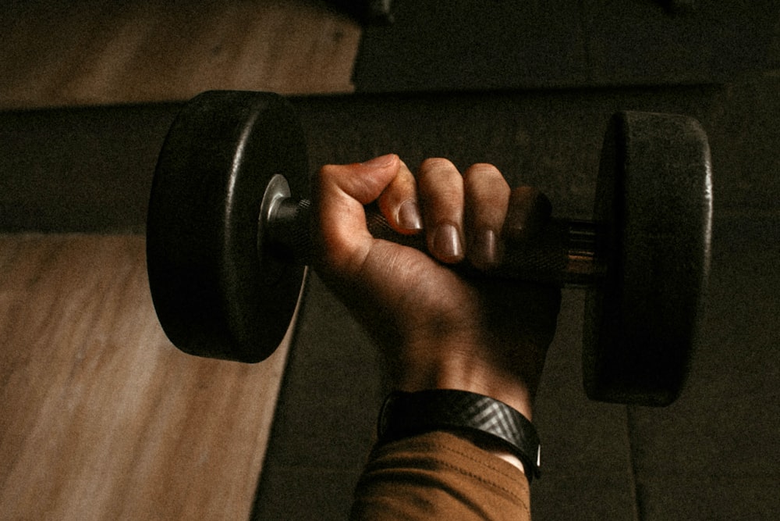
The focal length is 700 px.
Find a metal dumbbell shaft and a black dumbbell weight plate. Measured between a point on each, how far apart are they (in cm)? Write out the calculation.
Metal dumbbell shaft: at (515, 262), depth ~ 32.7 cm
Black dumbbell weight plate: at (648, 258), depth ~ 27.4 cm
Offset across the image ~ 4.2 cm
Depth offset = 32.7 - 27.4 = 5.3 cm
Distance = sqrt(offset across the image**2 + depth offset**2) = sqrt(4.2**2 + 5.3**2) = 6.8 cm
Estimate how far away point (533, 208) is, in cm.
33.1
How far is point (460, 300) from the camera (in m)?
0.341
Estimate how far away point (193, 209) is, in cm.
32.7
